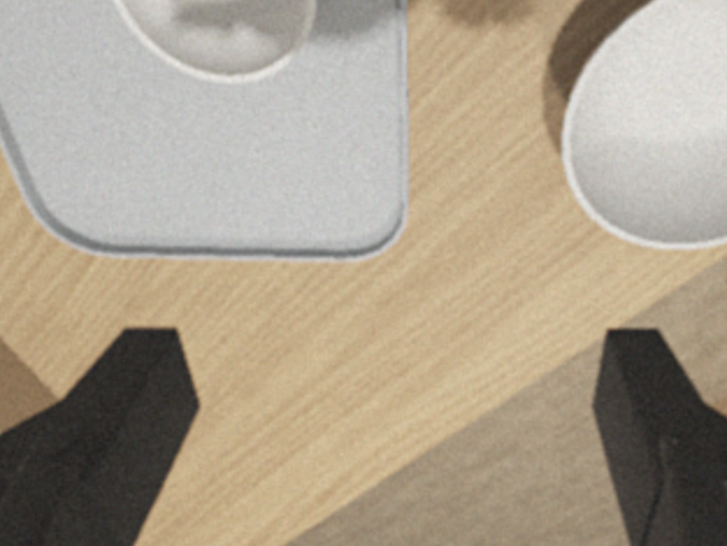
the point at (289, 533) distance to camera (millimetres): 578
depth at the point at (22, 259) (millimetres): 394
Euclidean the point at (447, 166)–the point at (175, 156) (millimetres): 146
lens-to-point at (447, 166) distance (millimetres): 317
